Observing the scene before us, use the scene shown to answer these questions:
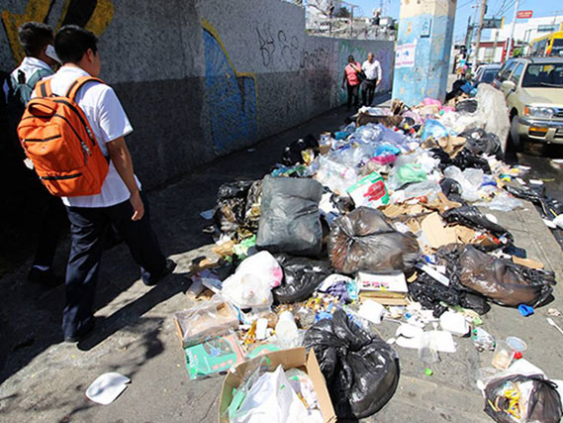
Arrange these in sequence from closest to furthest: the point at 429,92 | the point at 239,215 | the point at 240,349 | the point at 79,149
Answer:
1. the point at 79,149
2. the point at 240,349
3. the point at 239,215
4. the point at 429,92

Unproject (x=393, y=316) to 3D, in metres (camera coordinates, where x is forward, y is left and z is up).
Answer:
(2.63, -0.82, -0.78)

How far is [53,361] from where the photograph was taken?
2258 mm

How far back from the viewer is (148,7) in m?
4.39

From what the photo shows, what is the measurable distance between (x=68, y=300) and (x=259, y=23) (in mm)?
6499

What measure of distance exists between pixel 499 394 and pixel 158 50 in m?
4.95

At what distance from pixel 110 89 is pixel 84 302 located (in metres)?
1.39

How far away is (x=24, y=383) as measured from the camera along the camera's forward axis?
211cm

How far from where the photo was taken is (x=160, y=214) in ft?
13.8

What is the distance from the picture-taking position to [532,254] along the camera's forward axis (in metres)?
3.46

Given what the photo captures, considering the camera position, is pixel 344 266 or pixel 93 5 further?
pixel 93 5

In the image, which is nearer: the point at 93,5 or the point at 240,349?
the point at 240,349

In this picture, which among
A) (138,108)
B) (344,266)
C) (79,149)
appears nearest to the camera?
(79,149)

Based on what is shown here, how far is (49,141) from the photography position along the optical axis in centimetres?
182

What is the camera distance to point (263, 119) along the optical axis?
767 centimetres

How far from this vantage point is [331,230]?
9.89ft

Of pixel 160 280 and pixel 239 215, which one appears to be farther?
pixel 239 215

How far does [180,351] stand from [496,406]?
184 cm

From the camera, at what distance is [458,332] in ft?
8.03

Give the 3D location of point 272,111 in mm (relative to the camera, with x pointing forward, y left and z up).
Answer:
(8021, 207, 2271)

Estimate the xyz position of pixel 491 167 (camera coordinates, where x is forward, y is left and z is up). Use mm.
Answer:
(5673, -3328, 692)

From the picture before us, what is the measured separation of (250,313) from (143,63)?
346 centimetres

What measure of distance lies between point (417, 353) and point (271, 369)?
42.6 inches
